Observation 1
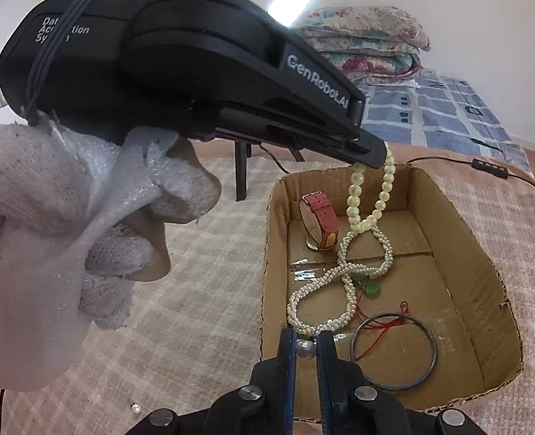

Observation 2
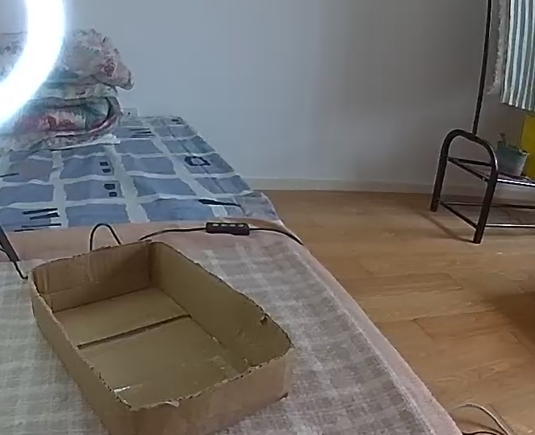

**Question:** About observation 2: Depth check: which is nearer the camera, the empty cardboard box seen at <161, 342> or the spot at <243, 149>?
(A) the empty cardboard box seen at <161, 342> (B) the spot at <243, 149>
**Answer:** (A)

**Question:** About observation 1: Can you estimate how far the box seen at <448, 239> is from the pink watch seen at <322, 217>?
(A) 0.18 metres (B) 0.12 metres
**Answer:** (B)

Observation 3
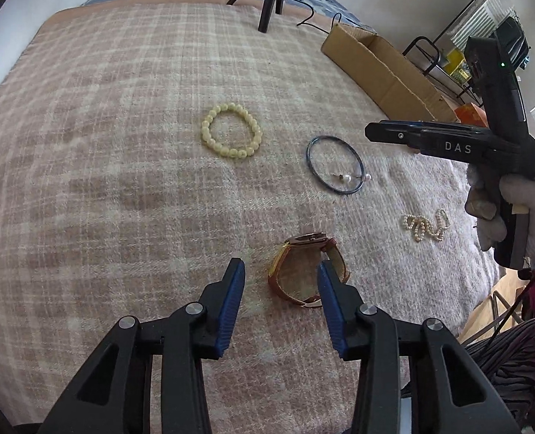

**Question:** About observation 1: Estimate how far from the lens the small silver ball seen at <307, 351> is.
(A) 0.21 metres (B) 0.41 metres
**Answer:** (A)

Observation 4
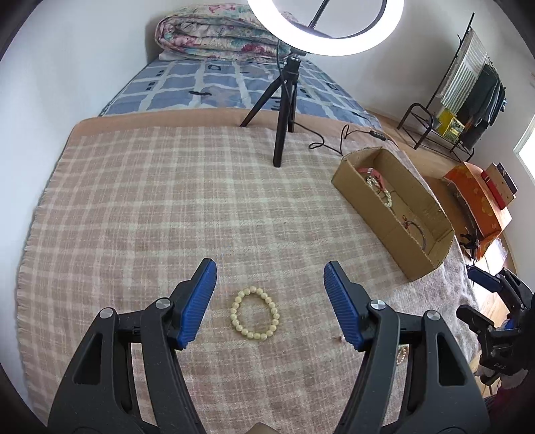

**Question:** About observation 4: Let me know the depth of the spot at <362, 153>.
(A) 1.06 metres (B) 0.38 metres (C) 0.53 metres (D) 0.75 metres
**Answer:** (B)

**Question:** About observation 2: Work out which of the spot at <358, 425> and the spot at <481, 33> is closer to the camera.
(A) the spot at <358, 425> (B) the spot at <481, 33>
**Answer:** (A)

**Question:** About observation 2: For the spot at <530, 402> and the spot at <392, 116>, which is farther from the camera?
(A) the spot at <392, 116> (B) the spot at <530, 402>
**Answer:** (A)

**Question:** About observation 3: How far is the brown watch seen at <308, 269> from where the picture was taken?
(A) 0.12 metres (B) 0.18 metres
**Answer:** (B)

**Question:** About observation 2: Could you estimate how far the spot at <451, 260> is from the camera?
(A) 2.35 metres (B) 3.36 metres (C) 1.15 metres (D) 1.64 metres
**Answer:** (D)

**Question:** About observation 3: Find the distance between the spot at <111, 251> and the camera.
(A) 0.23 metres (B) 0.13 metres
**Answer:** (B)

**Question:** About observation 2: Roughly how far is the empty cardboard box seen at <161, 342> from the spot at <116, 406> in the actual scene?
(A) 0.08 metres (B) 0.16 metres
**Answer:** (B)

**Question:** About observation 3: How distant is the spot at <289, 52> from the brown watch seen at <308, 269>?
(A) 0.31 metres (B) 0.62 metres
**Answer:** (A)

